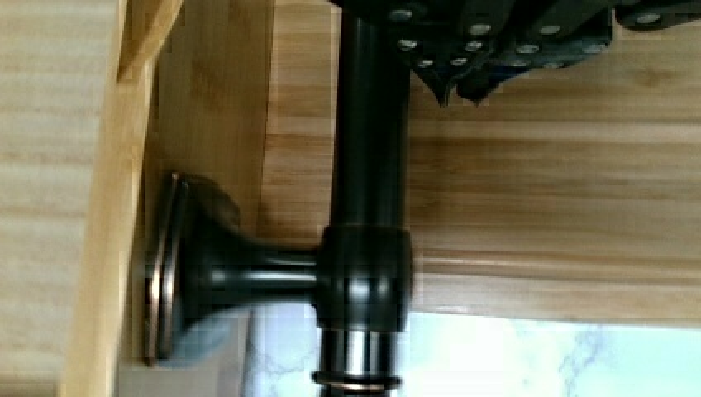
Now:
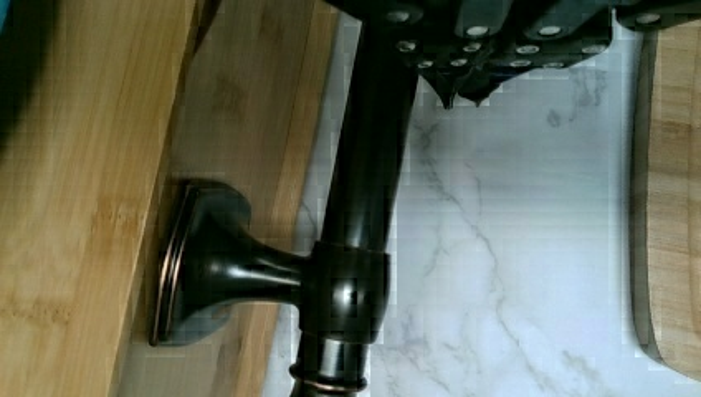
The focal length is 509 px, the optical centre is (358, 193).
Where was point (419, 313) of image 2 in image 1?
out of view
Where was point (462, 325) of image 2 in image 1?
out of view
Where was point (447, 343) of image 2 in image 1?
out of view
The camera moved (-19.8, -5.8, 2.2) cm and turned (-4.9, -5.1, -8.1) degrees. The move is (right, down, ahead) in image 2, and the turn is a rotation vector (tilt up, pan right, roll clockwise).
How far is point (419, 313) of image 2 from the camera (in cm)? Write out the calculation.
Match in image 1: out of view, so can't triangulate
Depth by eye ≈ 21.9 cm
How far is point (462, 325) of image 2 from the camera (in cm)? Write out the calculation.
Match in image 1: out of view, so can't triangulate
Depth by eye ≈ 21.6 cm
